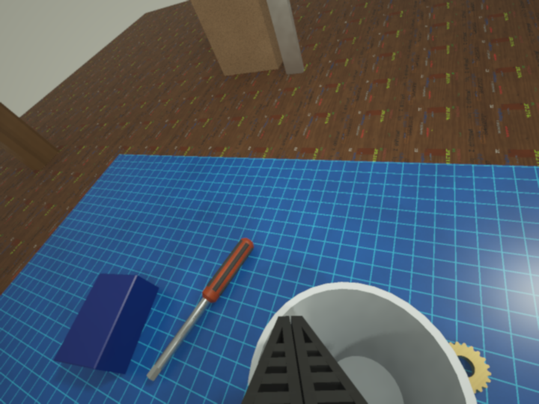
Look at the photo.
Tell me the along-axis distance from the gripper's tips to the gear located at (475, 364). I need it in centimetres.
4.0 centimetres

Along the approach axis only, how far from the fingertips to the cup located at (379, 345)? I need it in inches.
1.5 inches

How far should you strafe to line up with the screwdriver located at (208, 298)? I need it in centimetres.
left 6.1 centimetres

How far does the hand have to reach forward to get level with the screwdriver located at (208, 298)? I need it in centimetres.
12.2 centimetres

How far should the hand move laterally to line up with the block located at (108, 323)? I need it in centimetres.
left 14.6 centimetres

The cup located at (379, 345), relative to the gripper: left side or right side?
right

